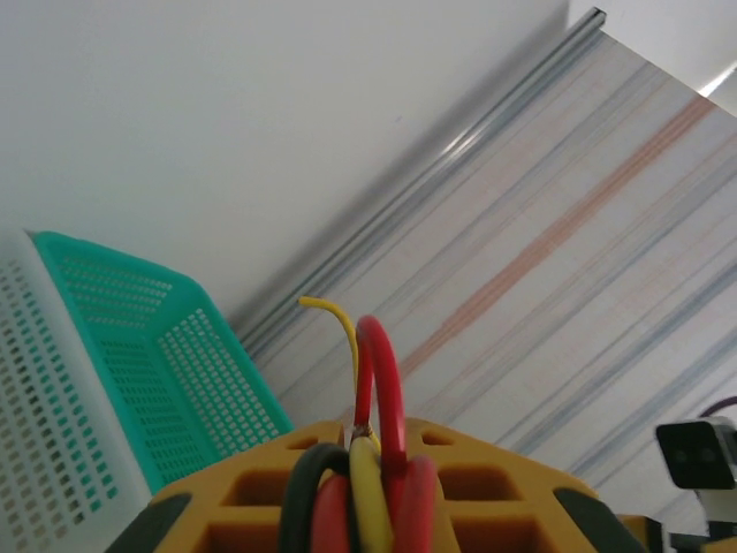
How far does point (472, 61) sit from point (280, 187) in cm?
43.2

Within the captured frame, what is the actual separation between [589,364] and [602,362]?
0.021 metres

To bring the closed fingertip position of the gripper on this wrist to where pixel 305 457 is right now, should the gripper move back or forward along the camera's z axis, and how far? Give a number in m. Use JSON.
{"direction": "back", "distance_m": 0.023}

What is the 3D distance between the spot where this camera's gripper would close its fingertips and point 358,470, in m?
0.024

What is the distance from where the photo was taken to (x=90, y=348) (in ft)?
1.276

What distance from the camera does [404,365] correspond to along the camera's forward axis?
82.4 cm

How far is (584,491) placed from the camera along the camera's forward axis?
0.204 feet

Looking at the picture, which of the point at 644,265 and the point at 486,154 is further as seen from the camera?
the point at 486,154

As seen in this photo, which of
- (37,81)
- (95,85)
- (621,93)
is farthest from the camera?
(621,93)

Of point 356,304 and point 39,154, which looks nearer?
point 39,154

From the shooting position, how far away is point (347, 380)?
0.851 m

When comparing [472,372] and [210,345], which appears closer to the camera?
[210,345]

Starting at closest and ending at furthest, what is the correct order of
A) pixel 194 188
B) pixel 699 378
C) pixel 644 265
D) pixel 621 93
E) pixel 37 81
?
pixel 37 81, pixel 194 188, pixel 699 378, pixel 644 265, pixel 621 93

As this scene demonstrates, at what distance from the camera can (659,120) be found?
2.575 feet

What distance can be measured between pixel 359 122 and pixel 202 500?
0.752m

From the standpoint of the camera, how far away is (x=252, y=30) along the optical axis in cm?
51.9

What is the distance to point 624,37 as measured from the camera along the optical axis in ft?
3.755

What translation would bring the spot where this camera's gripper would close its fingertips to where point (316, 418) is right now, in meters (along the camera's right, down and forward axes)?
(-0.092, 0.242, 0.759)

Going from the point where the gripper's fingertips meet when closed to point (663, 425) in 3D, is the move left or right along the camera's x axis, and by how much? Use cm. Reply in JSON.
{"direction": "right", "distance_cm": 20.8}

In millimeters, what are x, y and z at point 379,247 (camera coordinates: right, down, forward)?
(31, -52, 894)

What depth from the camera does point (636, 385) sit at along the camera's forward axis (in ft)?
2.304

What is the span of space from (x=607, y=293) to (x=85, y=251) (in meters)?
0.765

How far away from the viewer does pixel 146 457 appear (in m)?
0.351

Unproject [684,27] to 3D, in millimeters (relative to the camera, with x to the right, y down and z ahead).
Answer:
(961, -738, 1331)

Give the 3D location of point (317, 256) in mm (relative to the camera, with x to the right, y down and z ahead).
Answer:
(-96, -36, 931)

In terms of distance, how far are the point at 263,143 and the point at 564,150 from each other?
54.7cm

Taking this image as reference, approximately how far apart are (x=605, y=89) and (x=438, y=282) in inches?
18.70
